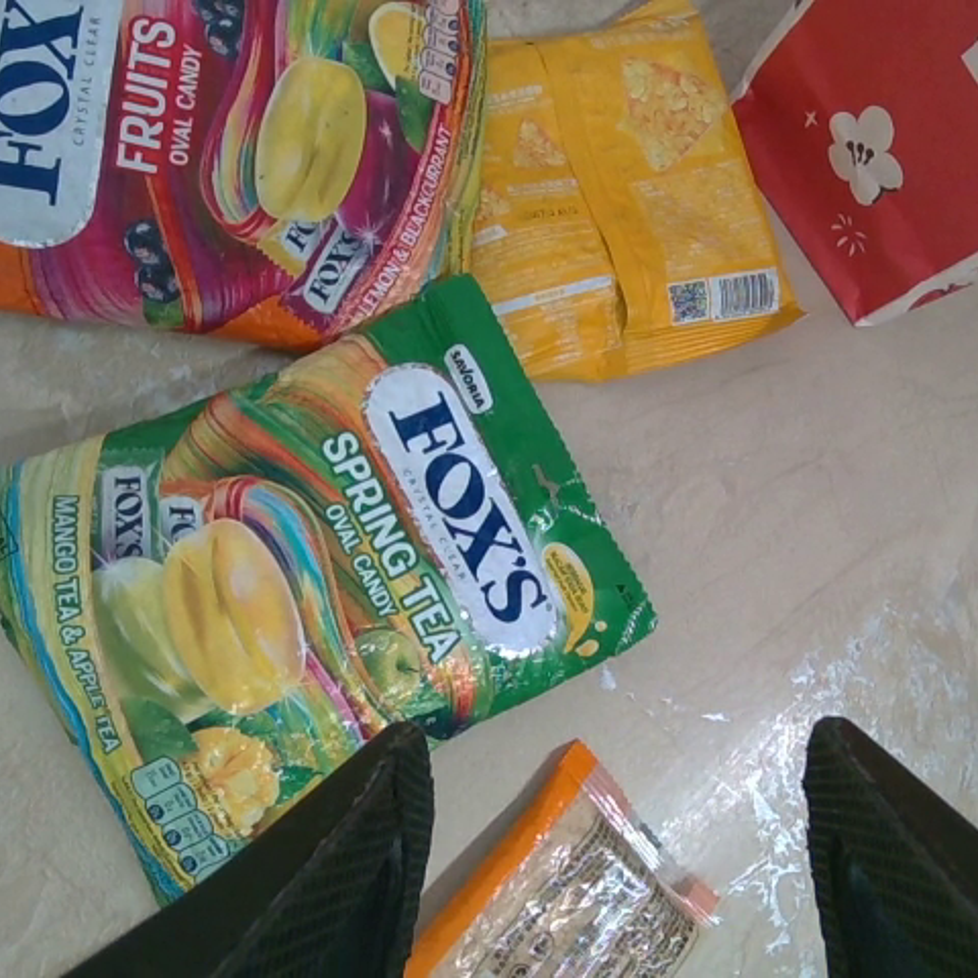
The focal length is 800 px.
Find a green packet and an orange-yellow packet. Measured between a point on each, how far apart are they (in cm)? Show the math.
Green packet: at (345, 545), depth: about 22.8 cm
Orange-yellow packet: at (581, 887), depth: about 25.7 cm
Gap in the image plane: about 13.2 cm
Depth gap = 25.7 - 22.8 = 2.9 cm
Distance = sqrt(gap in the image plane^2 + depth gap^2) = sqrt(13.2^2 + 2.9^2) = 13.5 cm
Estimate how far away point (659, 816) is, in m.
0.281
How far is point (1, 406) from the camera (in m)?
0.231
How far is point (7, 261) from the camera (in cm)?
22.5
